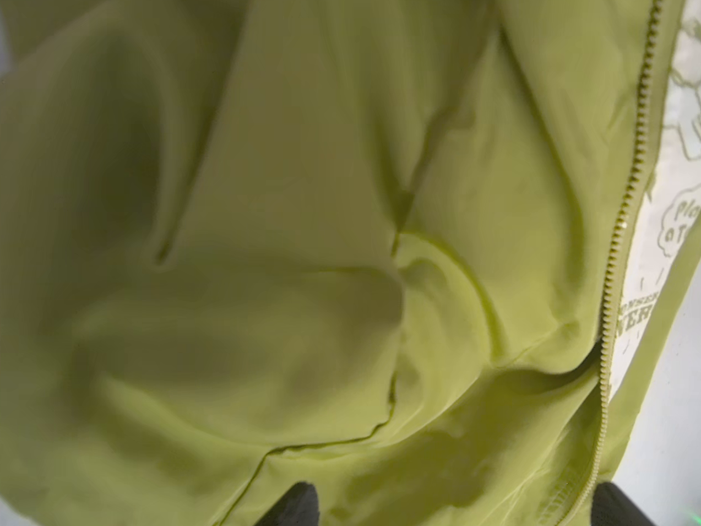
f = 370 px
Check which of the spot at pixel x=490, y=495 and the spot at pixel x=520, y=242 is farther from the camera.
Options: the spot at pixel x=490, y=495 | the spot at pixel x=520, y=242
Answer: the spot at pixel x=490, y=495
From the viewpoint of this shot, is the spot at pixel x=667, y=501 under 0.5 meters away?
Options: No | Yes
Answer: Yes
Report the depth value at the spot at pixel x=551, y=155.
Options: 0.042 meters | 0.068 meters | 0.109 meters | 0.174 meters
Answer: 0.109 meters
Compute the norm of the vector from the spot at pixel x=490, y=495 to the spot at pixel x=188, y=24.
Options: 0.043 meters | 0.190 meters | 0.091 meters
Answer: 0.190 meters
